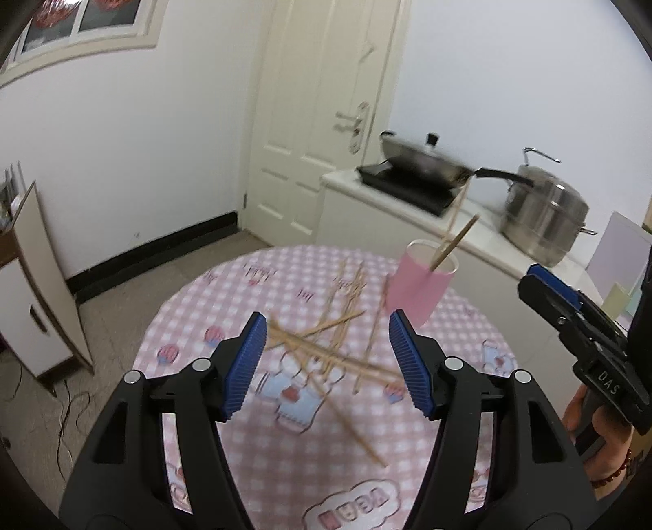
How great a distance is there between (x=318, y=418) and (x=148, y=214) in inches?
59.81

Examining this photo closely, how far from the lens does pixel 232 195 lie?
67.82 inches

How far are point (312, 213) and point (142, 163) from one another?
103.4 cm

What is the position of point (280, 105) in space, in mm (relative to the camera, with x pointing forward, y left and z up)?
(1262, 275, 841)

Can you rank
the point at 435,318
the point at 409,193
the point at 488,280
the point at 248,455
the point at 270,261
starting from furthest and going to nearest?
the point at 409,193, the point at 488,280, the point at 270,261, the point at 435,318, the point at 248,455

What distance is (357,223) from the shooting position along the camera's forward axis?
2.222 ft

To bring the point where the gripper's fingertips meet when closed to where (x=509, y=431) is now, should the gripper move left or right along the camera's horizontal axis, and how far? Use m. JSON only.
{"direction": "right", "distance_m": 0.053}

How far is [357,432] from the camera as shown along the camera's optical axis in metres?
0.21

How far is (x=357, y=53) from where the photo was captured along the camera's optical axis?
0.90m

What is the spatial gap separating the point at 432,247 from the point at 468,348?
6.86 inches

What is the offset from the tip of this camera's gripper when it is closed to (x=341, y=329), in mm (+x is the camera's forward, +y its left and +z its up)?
(205, -19, -72)

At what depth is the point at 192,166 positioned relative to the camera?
1.34m

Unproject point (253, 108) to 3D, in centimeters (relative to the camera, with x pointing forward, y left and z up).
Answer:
(137.6, 47.9, 91.4)

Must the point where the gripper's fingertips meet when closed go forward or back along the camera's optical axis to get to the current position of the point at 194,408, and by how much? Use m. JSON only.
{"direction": "back", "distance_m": 0.077}

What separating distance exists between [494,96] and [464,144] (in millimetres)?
253

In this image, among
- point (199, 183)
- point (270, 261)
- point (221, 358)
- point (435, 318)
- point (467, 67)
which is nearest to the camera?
point (221, 358)

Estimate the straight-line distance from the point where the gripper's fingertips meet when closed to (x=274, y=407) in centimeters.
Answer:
16.8

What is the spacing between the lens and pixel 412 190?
63.1cm

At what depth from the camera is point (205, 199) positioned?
154.4 centimetres

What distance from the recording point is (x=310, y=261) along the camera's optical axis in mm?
457

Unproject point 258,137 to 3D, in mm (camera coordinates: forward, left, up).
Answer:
(1442, 439, 724)

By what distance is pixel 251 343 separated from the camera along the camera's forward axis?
96 millimetres

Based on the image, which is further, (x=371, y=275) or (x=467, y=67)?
(x=467, y=67)

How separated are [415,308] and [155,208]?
4.986 ft

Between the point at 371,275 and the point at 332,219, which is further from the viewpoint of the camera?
the point at 332,219

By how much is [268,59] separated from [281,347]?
1582 mm

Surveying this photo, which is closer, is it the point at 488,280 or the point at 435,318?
the point at 435,318
